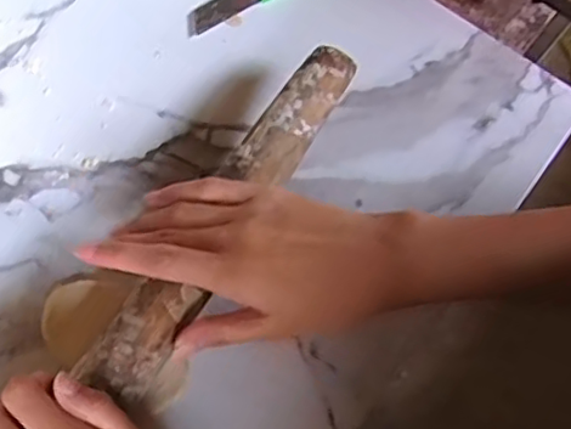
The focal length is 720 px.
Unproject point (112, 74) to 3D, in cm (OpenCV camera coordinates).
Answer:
(-11.5, -9.2, 45.9)

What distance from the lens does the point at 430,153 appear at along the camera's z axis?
0.47 meters

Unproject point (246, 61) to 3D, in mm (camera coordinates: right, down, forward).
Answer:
(-27, -103, 473)

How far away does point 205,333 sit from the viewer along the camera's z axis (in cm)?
37.0

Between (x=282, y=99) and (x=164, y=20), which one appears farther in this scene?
(x=164, y=20)

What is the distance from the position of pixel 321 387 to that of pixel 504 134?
0.20 m

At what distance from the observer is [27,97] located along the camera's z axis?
446mm

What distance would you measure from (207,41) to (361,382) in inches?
9.23

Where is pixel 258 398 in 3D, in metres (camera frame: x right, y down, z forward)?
(-0.017, 0.098, 0.405)

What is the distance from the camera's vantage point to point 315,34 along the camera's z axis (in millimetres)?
480

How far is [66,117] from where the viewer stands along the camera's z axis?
1.462 feet

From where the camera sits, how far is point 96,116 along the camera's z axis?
0.45 meters

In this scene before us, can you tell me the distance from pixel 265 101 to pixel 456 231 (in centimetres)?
15.6

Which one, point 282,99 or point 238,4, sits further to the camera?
point 238,4

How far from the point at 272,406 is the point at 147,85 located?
211mm

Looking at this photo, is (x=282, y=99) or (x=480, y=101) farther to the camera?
(x=480, y=101)

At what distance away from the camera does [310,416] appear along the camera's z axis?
408 mm

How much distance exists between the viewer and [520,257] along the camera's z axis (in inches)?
14.64

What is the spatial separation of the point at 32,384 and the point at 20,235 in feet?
0.35

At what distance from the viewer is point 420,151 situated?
46.5cm

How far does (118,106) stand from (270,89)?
3.95 inches
